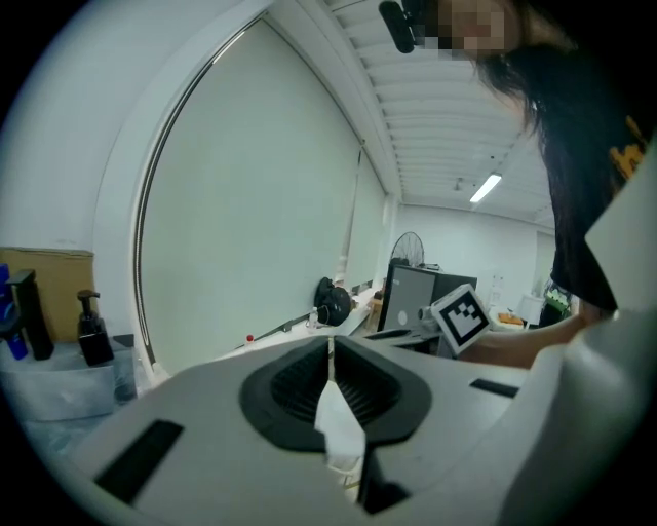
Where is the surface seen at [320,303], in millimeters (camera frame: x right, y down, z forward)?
(-77, 401, 1407)

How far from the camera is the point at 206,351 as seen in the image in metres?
0.56

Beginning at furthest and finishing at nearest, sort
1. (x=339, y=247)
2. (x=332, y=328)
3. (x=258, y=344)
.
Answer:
(x=339, y=247)
(x=332, y=328)
(x=258, y=344)

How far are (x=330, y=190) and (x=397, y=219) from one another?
3.06 m

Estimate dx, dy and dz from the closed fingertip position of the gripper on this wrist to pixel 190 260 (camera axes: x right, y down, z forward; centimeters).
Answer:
(-55.6, -5.4, 38.2)

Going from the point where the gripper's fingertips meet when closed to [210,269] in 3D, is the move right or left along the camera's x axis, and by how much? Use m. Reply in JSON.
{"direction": "left", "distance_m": 0.524}

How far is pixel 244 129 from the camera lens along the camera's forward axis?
1.858 ft

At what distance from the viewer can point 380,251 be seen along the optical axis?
325.0cm

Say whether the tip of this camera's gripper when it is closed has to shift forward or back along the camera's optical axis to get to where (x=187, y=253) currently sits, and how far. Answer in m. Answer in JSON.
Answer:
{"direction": "forward", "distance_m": 0.366}

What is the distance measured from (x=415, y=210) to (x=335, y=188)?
3.18m

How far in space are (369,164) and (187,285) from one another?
2529mm

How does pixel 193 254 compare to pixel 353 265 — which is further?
pixel 353 265

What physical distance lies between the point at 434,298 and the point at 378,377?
732 millimetres

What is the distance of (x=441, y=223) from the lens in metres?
3.32

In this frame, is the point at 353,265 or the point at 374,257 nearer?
the point at 353,265

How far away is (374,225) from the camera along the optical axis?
8.829ft

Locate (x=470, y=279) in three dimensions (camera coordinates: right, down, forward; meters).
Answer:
(0.743, 0.102, 0.642)

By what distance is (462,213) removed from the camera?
3100 millimetres

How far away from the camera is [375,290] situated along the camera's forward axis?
3.14 m

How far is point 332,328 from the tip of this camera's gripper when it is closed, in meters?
1.39

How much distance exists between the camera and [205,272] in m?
0.56

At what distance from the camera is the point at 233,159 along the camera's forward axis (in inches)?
22.46

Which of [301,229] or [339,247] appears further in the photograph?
[339,247]

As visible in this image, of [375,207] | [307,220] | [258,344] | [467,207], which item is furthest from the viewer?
[467,207]

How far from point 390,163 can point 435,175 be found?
1069 mm

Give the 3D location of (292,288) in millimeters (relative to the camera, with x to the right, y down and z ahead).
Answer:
(-273, 203, 1111)

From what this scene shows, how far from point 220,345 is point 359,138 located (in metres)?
2.42
